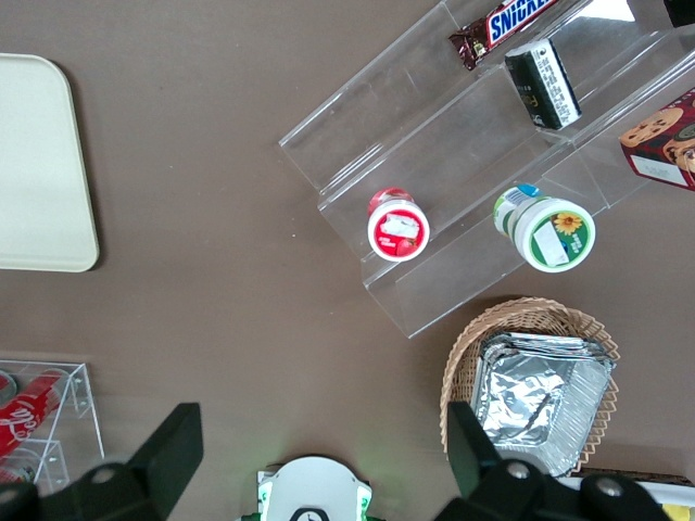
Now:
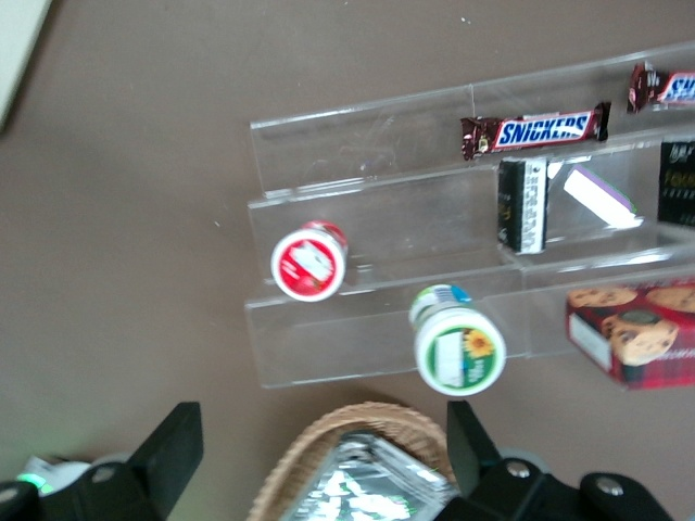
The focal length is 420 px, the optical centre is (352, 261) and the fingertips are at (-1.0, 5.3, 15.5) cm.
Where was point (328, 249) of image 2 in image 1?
[407, 211]
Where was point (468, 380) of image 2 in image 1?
[574, 252]
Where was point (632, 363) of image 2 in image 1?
out of view
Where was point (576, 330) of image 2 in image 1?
[641, 165]
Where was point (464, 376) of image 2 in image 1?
[568, 251]
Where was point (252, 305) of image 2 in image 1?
[368, 283]
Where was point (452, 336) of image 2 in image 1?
[545, 227]
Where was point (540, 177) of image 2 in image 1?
[549, 56]
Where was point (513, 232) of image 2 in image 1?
[547, 114]
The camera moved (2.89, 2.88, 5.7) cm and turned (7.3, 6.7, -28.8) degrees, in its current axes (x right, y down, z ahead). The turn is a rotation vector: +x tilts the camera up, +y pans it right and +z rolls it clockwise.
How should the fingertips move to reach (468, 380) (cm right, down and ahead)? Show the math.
Same point in image 1: (574, 252)
Lens distortion: small
Corrected for the turn = (574, 252) rotated by (-7.3, -6.7, 28.8) degrees = (485, 396)
Parallax in x = 485 - 468 = 17 px
Pixels from centre = 485 - 352 = 133 px
Depth = (focal length * move right - pixels from centre * move ahead) / parallax = (420 * 2.89 - 133 * 5.7) / 17 = (1213.8 - 758.1) / 17 = 455.7 / 17 = 26.8 cm
Right of the camera = (x - centre x) * depth / focal length = (468 - 352) * 26.8 / 420 = 7.4 cm
Down from the camera = (y - centre y) * depth / focal length = (380 - 261) * 26.8 / 420 = 7.6 cm
Offset = (right, down, depth) - fingertips = (7.4, 7.6, 26.8) - (-1.0, 5.3, 15.5) = (8.4, 2.3, 11.3) cm
Between the fingers? no
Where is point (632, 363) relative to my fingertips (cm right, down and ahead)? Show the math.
Same point in image 1: out of view, so can't triangulate
Estimated depth ~ 25.6 cm
Right of the camera ~ 17.3 cm
Down from the camera ~ 6.3 cm
Offset = (right, down, depth) - fingertips = (17.3, 6.3, 25.6) - (-1.0, 5.3, 15.5) = (18.3, 1.0, 10.1) cm
Between the fingers? no
